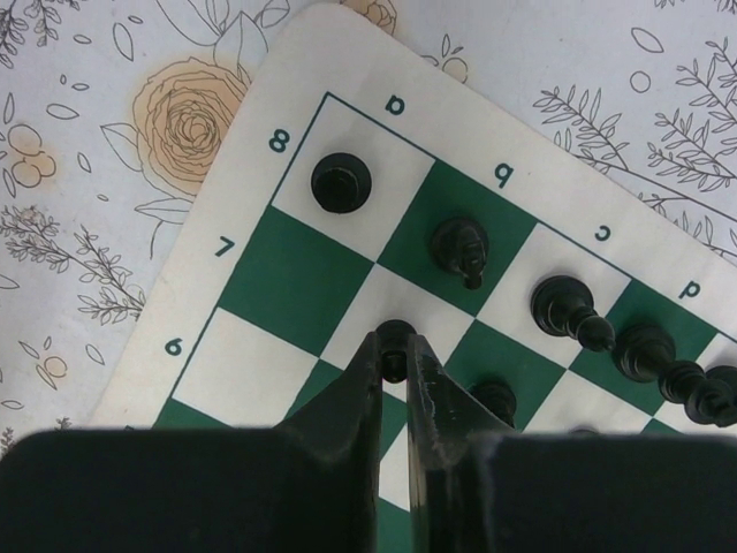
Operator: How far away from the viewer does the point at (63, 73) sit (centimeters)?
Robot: 14.7 centimeters
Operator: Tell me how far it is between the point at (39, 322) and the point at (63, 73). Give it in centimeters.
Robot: 7.7 centimeters
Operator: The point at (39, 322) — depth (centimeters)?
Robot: 16.6 centimeters
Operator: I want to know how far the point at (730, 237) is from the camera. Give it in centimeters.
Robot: 15.2 centimeters
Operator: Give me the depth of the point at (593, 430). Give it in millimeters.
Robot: 169 millimeters
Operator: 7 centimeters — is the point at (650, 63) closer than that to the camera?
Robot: Nope
